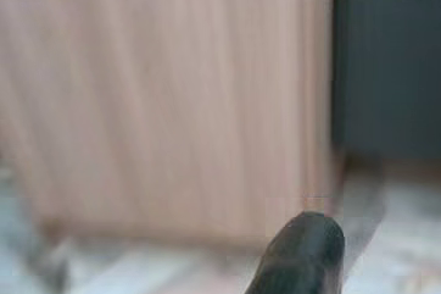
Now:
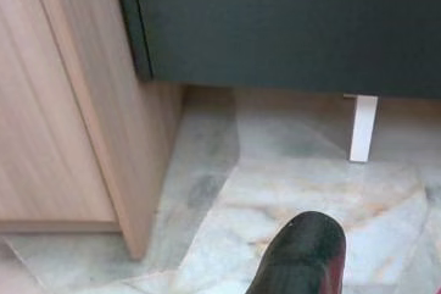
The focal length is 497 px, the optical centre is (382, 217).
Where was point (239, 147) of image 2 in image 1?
[386, 206]
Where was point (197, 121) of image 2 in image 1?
[355, 184]
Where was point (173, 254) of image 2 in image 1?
hidden
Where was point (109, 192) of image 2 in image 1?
hidden
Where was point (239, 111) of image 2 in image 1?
[386, 178]
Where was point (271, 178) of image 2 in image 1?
[410, 232]
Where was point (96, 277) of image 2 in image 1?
hidden
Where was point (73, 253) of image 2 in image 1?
hidden
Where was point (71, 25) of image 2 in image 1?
[313, 110]
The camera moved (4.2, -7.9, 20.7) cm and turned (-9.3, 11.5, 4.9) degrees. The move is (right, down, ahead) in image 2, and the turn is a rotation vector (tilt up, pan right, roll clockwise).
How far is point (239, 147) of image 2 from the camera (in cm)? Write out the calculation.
In image 1: (386, 206)
Lens distortion: small
Without the rotation = (386, 206) rotated by (9.3, -11.5, -4.9) degrees = (280, 127)
Disparity in x = 280 - 239 = 41 px
Pixels from centre = 280 - 382 = -102 px
Depth = (focal length * move right - pixels from centre * move ahead) / disparity = (497 * 4.2 - (-102) * 20.7) / 41 = (2087.4 - (-2111.4)) / 41 = 4198.8 / 41 = 102.4 cm
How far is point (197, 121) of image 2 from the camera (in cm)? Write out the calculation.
In image 1: (355, 184)
Lens distortion: small
Without the rotation = (355, 184) rotated by (9.3, -11.5, -4.9) degrees = (244, 106)
Disparity in x = 244 - 197 = 47 px
Pixels from centre = 244 - 382 = -138 px
Depth = (focal length * move right - pixels from centre * move ahead) / disparity = (497 * 4.2 - (-138) * 20.7) / 47 = (2087.4 - (-2856.6)) / 47 = 4944 / 47 = 105.2 cm
